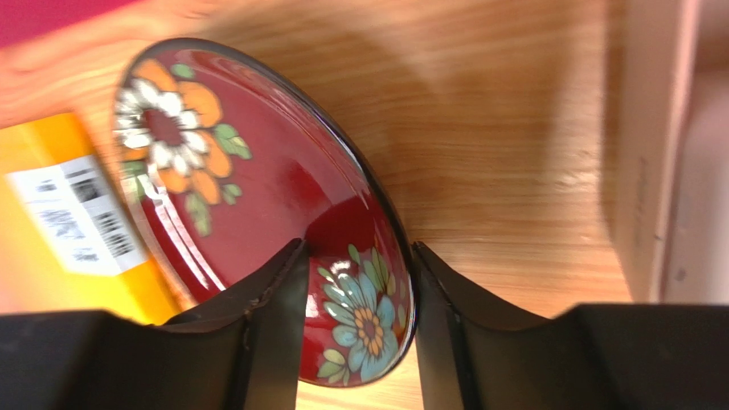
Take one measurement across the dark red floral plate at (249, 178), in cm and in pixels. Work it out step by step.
Real size ≈ 14.7 cm
Edges: (118, 91), (413, 334)
Size in the image = sqrt((413 - 118)^2 + (334 - 91)^2) = 382 px
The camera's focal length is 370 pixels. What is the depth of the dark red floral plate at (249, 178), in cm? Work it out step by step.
Distance = focal length * real size / size in the image = 370 * 14.7 / 382 = 14.2 cm
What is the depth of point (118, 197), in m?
0.213
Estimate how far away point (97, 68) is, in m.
0.175
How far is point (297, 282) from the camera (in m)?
0.121
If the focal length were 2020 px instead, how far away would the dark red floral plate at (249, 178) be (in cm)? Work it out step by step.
Distance = focal length * real size / size in the image = 2020 * 14.7 / 382 = 77.7 cm
